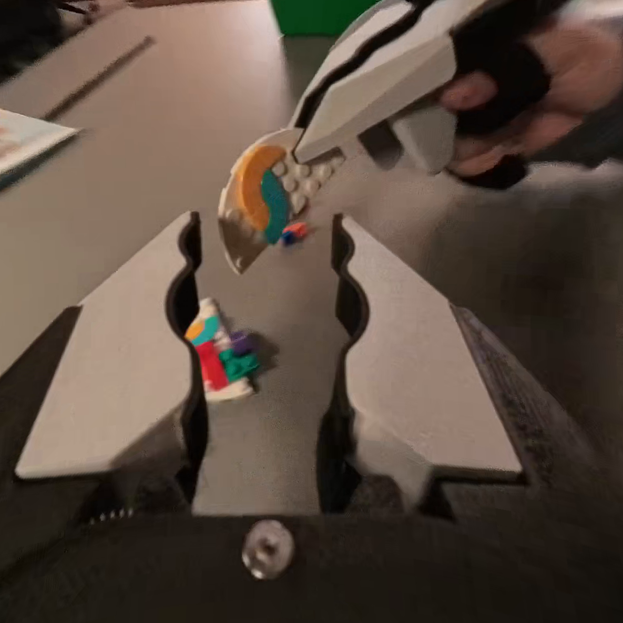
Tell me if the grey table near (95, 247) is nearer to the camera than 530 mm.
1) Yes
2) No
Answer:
1
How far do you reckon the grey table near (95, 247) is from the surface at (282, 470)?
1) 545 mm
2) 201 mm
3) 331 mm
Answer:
2
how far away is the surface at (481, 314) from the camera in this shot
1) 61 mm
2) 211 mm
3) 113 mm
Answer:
2
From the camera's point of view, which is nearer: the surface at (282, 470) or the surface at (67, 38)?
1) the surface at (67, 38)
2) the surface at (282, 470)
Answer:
2
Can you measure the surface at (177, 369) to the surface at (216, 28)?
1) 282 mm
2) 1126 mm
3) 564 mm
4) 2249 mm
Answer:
3
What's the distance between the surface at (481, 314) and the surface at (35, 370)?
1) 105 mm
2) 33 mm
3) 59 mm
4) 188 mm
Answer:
4
